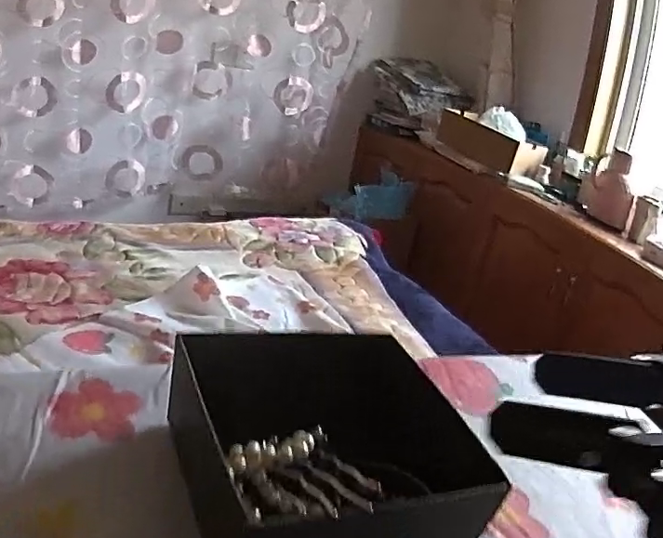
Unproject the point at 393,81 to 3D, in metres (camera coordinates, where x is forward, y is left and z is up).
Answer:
(2.222, -0.273, 0.759)

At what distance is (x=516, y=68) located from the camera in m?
2.152

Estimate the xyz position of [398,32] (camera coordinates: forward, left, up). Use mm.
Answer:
(2253, -316, 997)

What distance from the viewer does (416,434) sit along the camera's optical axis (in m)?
0.295

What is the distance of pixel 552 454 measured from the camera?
0.164 m

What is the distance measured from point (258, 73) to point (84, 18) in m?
0.652

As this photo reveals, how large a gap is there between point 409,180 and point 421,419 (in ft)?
6.160

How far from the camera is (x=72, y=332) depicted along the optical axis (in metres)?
0.827

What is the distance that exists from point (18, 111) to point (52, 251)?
0.883m

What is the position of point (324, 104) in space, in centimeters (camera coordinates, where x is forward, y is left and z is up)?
(219.8, 0.7, 64.9)

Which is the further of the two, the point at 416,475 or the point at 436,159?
the point at 436,159

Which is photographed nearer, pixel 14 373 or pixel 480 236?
pixel 14 373

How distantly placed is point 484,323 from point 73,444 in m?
1.656

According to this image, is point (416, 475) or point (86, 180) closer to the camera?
point (416, 475)

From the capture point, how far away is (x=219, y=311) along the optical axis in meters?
0.979

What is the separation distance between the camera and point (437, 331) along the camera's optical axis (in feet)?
3.842

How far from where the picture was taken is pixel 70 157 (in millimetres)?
1831

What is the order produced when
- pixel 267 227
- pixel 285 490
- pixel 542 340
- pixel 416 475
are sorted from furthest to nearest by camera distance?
pixel 542 340 > pixel 267 227 > pixel 416 475 > pixel 285 490

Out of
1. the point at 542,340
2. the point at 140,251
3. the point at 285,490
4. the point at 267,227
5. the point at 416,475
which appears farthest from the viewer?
the point at 542,340

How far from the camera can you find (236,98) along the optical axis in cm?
204.0

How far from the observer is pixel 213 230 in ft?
4.460

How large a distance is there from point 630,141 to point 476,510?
208.3 centimetres

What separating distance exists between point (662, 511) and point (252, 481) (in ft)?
0.558
